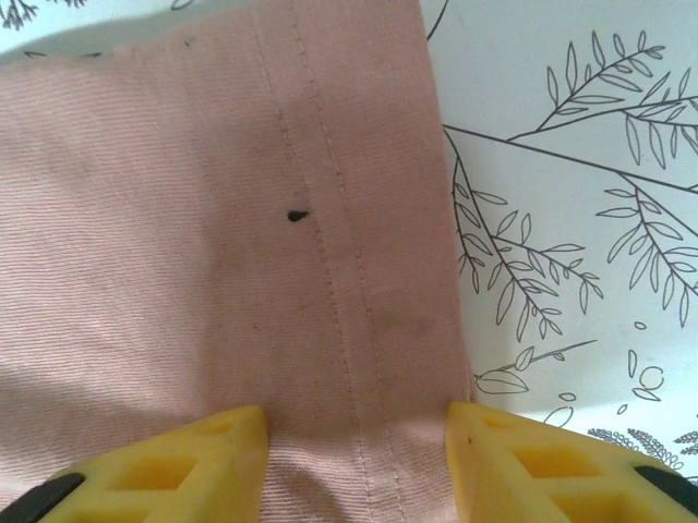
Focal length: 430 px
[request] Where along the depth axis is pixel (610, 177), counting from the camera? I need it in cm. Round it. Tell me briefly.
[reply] Measured from the camera, pixel (610, 177) is 9 cm away.
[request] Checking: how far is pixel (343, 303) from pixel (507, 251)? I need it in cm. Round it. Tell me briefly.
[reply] The distance from pixel (343, 303) to pixel (507, 251) is 4 cm.
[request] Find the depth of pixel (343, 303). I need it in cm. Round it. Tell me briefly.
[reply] Seen from the camera, pixel (343, 303) lies at a depth of 9 cm.
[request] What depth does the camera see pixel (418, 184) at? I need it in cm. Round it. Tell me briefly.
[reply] The distance from the camera to pixel (418, 184) is 8 cm.
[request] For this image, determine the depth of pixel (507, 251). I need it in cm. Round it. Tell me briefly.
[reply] From the lens, pixel (507, 251) is about 9 cm away.
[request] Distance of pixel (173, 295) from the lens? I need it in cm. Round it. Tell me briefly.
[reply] From the lens, pixel (173, 295) is about 9 cm away.
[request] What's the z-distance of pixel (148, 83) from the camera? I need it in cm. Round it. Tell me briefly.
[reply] From where the picture was taken, pixel (148, 83) is about 8 cm away.
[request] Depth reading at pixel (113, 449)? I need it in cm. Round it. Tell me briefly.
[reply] Pixel (113, 449) has a depth from the camera of 9 cm.
